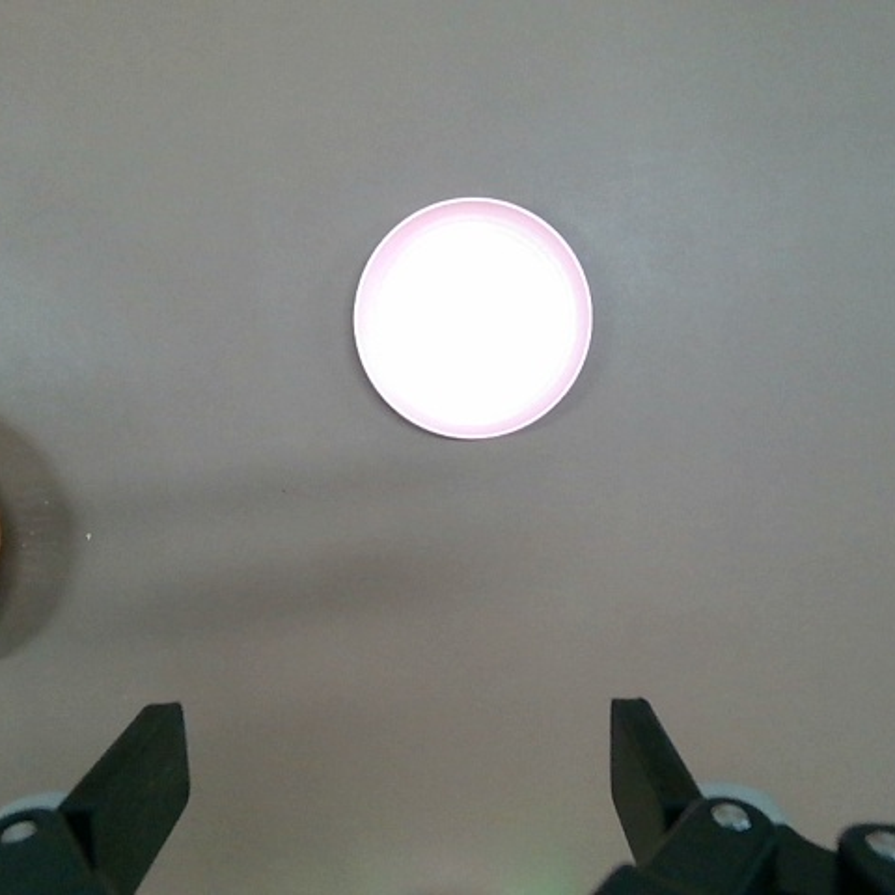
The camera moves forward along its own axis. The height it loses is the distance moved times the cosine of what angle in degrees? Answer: 8
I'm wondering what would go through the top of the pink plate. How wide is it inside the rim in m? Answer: 0.18
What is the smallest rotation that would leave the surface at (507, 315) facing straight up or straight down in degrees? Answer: 2
